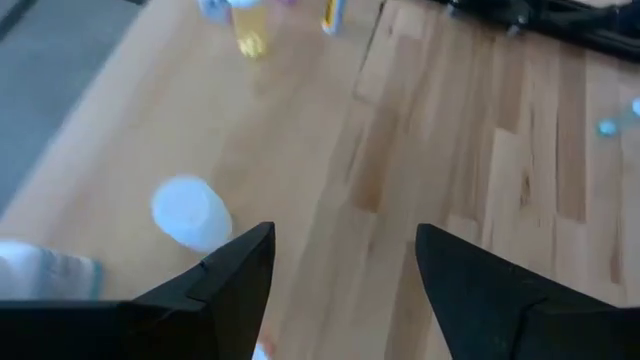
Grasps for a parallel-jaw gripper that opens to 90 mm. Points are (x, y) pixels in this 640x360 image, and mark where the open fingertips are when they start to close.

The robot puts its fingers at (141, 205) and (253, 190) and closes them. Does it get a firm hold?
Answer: Yes

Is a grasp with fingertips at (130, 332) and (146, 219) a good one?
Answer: No

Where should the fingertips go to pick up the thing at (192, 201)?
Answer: [[164, 254], [231, 186]]

